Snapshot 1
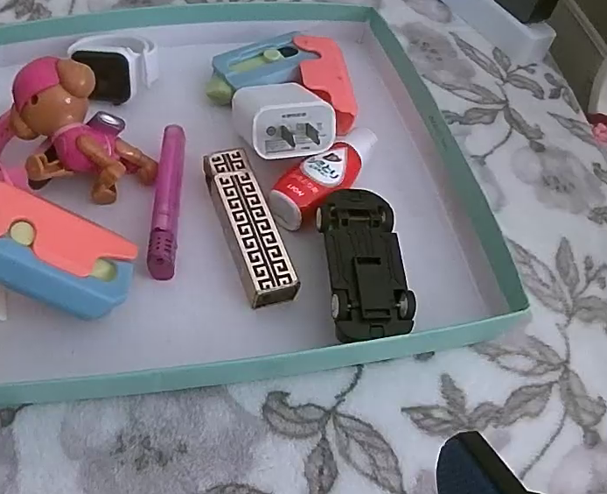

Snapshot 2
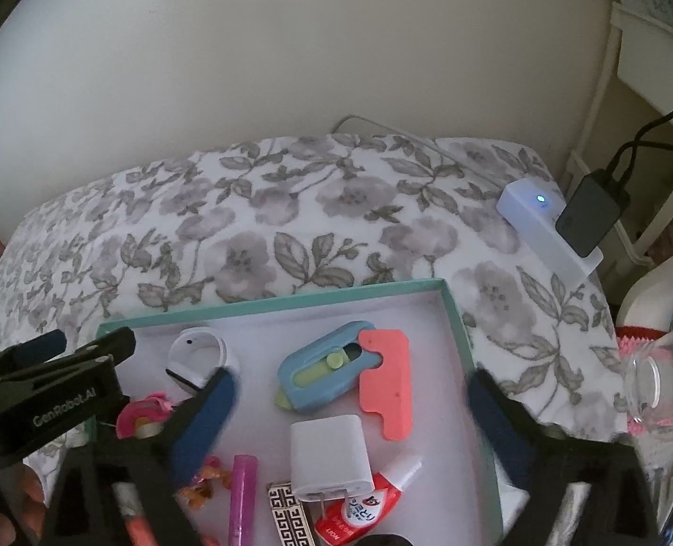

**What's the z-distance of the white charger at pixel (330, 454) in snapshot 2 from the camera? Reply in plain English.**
5.0 inches from the camera.

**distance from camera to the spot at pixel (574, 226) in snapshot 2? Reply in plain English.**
The depth is 6.9 inches.

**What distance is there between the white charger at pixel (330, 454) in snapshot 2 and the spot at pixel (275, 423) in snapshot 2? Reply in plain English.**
Roughly 2.2 inches.

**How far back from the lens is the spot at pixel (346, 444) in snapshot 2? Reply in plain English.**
That's 5.1 inches.

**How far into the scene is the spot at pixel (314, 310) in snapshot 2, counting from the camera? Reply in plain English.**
It's about 7.9 inches away.

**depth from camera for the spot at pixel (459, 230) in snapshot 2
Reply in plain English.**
Around 9.5 inches.

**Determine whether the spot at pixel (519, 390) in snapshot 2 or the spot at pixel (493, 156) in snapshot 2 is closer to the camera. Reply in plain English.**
The spot at pixel (519, 390) in snapshot 2 is the nearer one.

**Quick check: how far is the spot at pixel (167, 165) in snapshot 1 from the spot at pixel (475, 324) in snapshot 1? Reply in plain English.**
approx 6.2 inches

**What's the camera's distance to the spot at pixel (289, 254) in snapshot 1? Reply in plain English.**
Looks like 9.9 inches.

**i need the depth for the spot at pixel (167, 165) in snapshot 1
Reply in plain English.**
Estimated at 9.8 inches.

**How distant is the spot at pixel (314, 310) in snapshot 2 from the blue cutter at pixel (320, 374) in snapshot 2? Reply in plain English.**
approx 1.8 inches

